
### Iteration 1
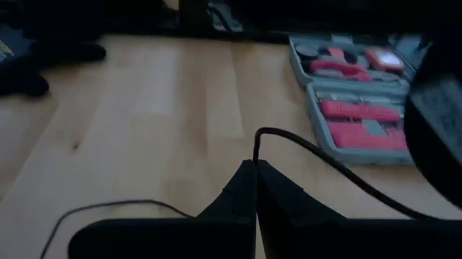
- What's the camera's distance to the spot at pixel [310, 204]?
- 6.4 centimeters
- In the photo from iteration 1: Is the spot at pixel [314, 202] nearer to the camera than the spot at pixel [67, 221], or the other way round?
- the spot at pixel [314, 202]
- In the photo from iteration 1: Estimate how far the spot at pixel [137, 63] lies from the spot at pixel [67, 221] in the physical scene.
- 23.4 centimeters

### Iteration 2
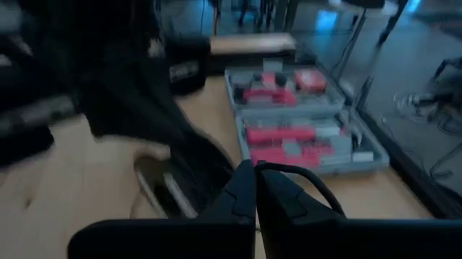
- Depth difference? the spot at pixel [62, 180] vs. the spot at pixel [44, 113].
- 14.6 centimeters
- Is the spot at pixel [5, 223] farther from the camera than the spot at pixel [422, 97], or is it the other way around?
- the spot at pixel [422, 97]
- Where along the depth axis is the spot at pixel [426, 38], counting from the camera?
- 270.7 centimeters
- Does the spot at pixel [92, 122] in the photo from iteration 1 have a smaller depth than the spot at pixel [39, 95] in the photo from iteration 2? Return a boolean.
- false
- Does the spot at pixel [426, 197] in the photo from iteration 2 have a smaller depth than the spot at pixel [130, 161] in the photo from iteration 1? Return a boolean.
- false
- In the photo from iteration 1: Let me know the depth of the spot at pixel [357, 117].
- 29.1 centimeters
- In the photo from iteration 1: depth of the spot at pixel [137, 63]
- 34.6 centimeters
